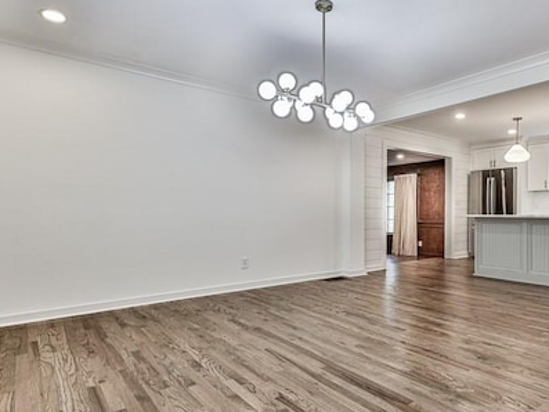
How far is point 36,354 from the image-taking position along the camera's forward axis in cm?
312

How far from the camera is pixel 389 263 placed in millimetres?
7940

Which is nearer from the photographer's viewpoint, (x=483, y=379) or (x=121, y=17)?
(x=483, y=379)

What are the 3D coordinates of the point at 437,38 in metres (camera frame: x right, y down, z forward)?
(1.59, -1.63, 3.53)

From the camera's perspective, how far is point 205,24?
3.51 metres

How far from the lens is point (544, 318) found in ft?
11.9

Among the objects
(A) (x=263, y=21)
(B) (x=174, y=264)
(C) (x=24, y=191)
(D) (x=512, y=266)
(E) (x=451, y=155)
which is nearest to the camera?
(A) (x=263, y=21)

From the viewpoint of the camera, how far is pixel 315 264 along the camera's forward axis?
19.9 ft

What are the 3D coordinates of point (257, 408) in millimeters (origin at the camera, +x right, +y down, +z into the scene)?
(-77, 1120, 2153)

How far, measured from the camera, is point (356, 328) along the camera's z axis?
3523 millimetres

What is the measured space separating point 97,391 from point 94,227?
225 cm

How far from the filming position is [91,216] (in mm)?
4321

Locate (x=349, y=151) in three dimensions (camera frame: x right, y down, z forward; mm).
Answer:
(1281, -915, 6278)

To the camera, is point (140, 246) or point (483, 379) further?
point (140, 246)

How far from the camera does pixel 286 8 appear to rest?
316cm

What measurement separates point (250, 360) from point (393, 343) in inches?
46.1

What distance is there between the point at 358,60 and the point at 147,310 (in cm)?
360

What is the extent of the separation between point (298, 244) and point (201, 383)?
350 centimetres

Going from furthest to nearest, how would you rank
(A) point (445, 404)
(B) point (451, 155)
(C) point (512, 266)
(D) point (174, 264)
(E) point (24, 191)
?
(B) point (451, 155) → (C) point (512, 266) → (D) point (174, 264) → (E) point (24, 191) → (A) point (445, 404)

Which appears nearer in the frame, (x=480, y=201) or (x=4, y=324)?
(x=4, y=324)

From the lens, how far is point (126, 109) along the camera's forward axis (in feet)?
14.9

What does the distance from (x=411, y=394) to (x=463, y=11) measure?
2.99 metres

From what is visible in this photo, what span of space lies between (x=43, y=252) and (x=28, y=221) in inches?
12.9
